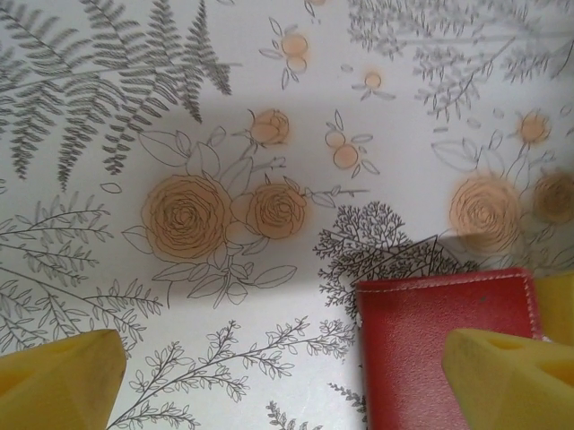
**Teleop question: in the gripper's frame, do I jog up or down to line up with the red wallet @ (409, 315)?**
down

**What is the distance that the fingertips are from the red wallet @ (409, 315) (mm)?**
79

